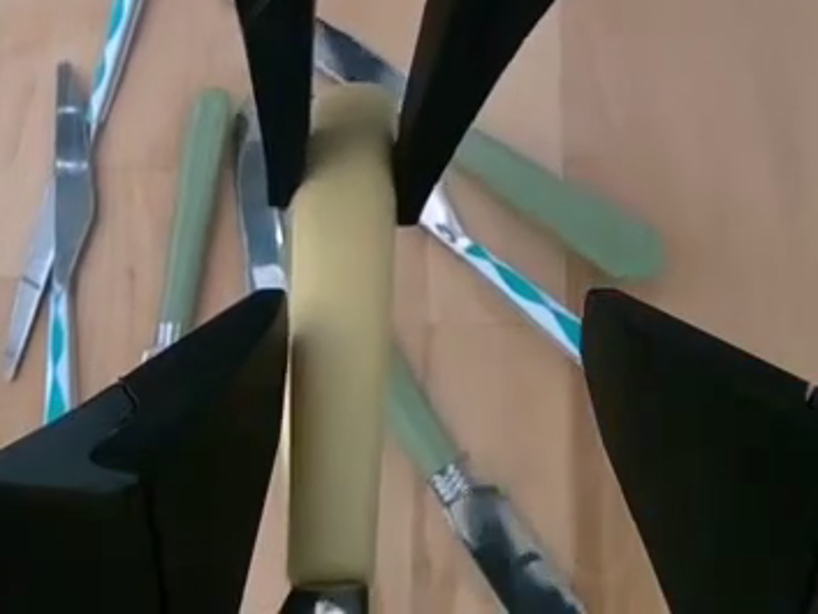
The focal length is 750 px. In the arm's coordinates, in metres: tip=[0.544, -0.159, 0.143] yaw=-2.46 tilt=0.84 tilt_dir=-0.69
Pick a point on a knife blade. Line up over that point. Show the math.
Knife blade: pixel (508, 554)
Spot straight below the gripper: (502, 468)
Gap right in the picture ≈ 0.000 m
Gap up in the picture ≈ -0.024 m
Picture right, in the arm's axes = (cos(yaw), sin(yaw)) = (cos(-2.46), sin(-2.46)) = (-0.777, -0.630)
Picture up, in the arm's axes = (-sin(yaw), cos(yaw)) = (0.630, -0.777)
Move = gap right × picture right + gap up × picture up = 0.000 × (-0.777, -0.630) + (-0.024) × (0.630, -0.777) = (-0.015, 0.019) m
New position = tip + move = (0.544, -0.159) + (-0.015, 0.019) = (0.529, -0.140) m
Distance to move = √((-0.015)² + 0.019²) = 0.024 m
Lined up before moving (within 0.02 m)? 0.024 ≥ 0.02, so no
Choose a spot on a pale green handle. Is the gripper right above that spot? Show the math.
Pale green handle: pixel (214, 105)
Spot straight below the gripper: (502, 468)
Gap right in the picture ≈ -0.105 m
Gap up in the picture ≈ 0.145 m
Picture right, in the arm's axes = (cos(yaw), sin(yaw)) = (cos(-2.46), sin(-2.46)) = (-0.777, -0.630)
Picture up, in the arm's axes = (-sin(yaw), cos(yaw)) = (0.630, -0.777)
Move = gap right × picture right + gap up × picture up = -0.105 × (-0.777, -0.630) + 0.145 × (0.630, -0.777) = (0.173, -0.047) m
New position = tip + move = (0.544, -0.159) + (0.173, -0.047) = (0.717, -0.206) m
Distance to move = √(0.173² + (-0.047)²) = 0.179 m
Lined up (within 0.02 m)? 0.179 ≥ 0.02, so no
